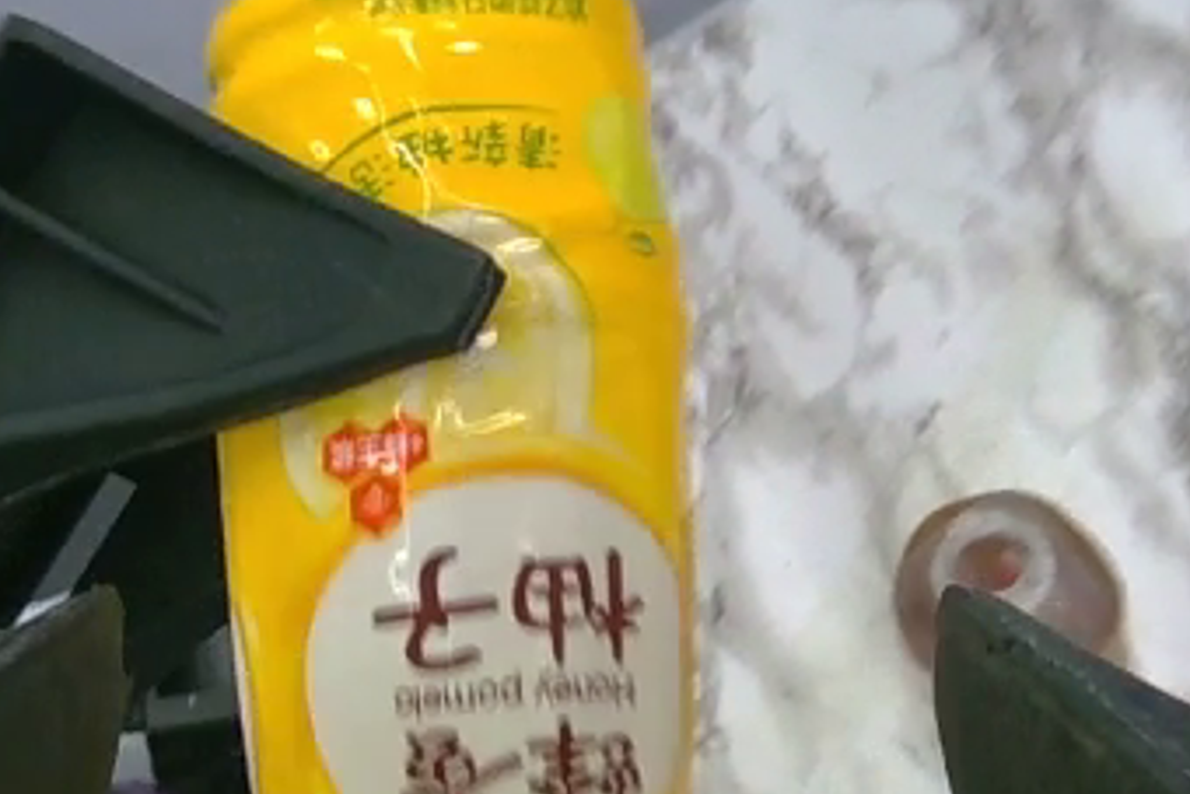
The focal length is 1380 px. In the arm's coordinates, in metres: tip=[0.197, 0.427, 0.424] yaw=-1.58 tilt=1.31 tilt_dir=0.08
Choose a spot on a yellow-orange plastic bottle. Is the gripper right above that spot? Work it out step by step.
Yellow-orange plastic bottle: pixel (453, 536)
Going straight down, the gripper lands at: (617, 690)
Gap right in the picture ~ -0.016 m
Gap up in the picture ~ 0.018 m
Picture right, in the arm's axes = (cos(yaw), sin(yaw)) = (cos(-1.58), sin(-1.58)) = (-0.009, -1.000)
Picture up, in the arm's axes = (-sin(yaw), cos(yaw)) = (1.000, -0.009)
Move = gap right * picture right + gap up * picture up = -0.016 * (-0.009, -1.000) + 0.018 * (1.000, -0.009) = (0.018, 0.016) m
New position = tip + move = (0.197, 0.427) + (0.018, 0.016) = (0.215, 0.443) m
Length of the move = sqrt(0.018**2 + 0.016**2) = 0.024 m
Lined up (within 0.02 m)? 0.024 >= 0.02, so no
